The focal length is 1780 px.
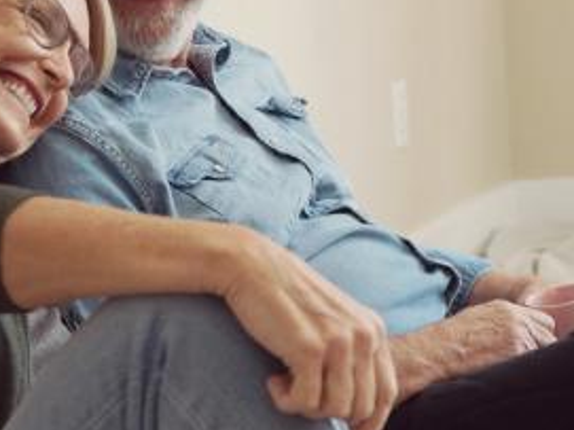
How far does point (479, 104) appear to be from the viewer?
3.82 m

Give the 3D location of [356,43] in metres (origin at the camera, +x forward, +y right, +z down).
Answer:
(3.03, 0.12, -0.29)

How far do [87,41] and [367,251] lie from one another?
0.46 m

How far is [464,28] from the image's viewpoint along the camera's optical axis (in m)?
3.70

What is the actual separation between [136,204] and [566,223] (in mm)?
2296

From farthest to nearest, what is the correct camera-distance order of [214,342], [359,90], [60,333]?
[359,90] > [60,333] > [214,342]

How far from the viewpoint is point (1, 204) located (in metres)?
1.17

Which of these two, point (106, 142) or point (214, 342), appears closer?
point (214, 342)

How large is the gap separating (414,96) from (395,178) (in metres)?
0.21

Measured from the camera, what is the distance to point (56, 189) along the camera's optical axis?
165 centimetres

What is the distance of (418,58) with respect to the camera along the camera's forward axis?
339 cm

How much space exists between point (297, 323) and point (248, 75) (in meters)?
0.93

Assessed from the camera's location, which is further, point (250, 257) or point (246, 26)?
point (246, 26)

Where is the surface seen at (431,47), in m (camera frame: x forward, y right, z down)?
(3.47, 0.28, -0.33)

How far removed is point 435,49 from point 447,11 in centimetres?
12

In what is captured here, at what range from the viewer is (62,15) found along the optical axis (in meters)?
1.56

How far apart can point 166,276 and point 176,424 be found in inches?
3.8

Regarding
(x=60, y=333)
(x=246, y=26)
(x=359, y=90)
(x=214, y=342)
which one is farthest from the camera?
(x=359, y=90)

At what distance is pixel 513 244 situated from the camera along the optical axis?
145 inches

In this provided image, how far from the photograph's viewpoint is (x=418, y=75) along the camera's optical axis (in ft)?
11.1

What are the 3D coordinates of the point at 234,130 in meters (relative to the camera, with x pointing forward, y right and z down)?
(1.94, -0.06, -0.09)

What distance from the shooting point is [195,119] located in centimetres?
189
